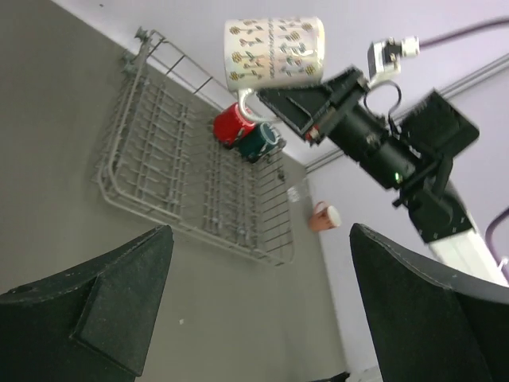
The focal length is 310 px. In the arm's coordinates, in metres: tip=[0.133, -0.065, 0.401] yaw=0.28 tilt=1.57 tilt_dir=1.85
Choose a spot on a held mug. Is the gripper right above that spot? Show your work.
Held mug: at (274, 52)
Where the gripper would land: (10, 354)
Gap right in the image ≈ 0.042 m
Gap up in the image ≈ 0.271 m
Image right, in the arm's axes = (cos(yaw), sin(yaw)) = (cos(0.28), sin(0.28)) = (0.961, 0.276)
Image up, in the arm's axes = (-sin(yaw), cos(yaw)) = (-0.276, 0.961)
Move = gap right × image right + gap up × image up = 0.042 × (0.961, 0.276) + 0.271 × (-0.276, 0.961) = (-0.034, 0.272) m
Target = tip + move = (0.133, -0.065) + (-0.034, 0.272) = (0.099, 0.207) m
Distance to move = √((-0.034)² + 0.272²) = 0.274 m
Lined up (within 0.02 m)? 0.274 ≥ 0.02, so no
